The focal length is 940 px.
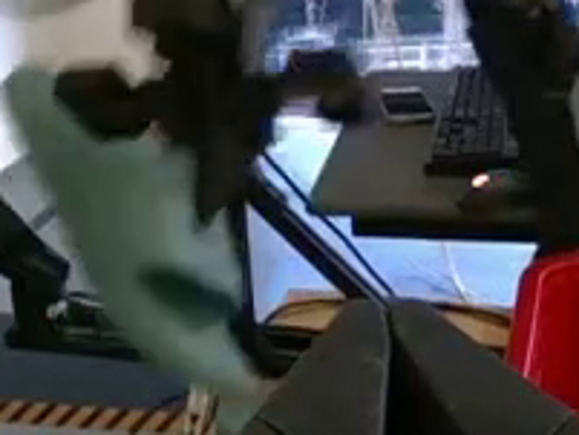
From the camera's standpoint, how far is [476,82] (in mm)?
1560

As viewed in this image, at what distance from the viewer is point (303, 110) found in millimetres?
529

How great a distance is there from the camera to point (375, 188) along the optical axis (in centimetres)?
126.7

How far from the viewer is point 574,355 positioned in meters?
0.788

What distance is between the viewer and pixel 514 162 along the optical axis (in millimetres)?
1248

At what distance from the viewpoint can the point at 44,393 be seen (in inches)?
106.66

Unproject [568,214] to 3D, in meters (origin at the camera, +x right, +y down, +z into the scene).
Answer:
(0.248, -0.003, 0.822)

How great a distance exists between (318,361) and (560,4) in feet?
2.277

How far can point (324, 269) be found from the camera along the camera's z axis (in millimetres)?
937

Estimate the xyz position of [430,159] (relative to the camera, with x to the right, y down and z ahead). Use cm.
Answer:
(19.7, -8.1, 129.1)

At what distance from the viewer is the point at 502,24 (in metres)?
0.727

